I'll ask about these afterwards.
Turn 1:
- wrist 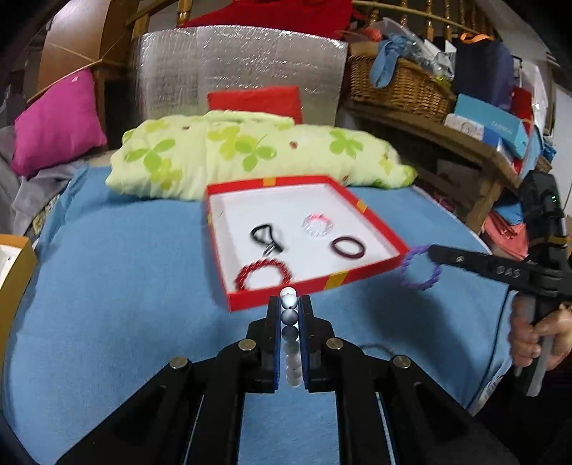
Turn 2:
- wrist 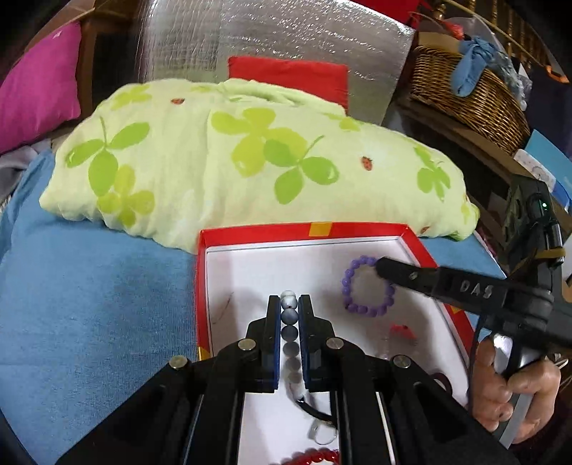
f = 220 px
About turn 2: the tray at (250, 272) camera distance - 20.6 centimetres.
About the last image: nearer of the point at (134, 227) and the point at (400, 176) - The point at (134, 227).
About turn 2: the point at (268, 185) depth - 22.6 centimetres.
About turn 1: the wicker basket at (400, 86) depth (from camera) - 56.2 centimetres.
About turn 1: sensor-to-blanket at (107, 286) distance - 21.7 centimetres.
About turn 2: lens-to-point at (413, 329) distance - 19.0 centimetres.
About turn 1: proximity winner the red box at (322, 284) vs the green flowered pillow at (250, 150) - The red box.
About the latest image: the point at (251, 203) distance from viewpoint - 22.7 centimetres.
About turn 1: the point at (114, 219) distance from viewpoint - 33.4 centimetres.
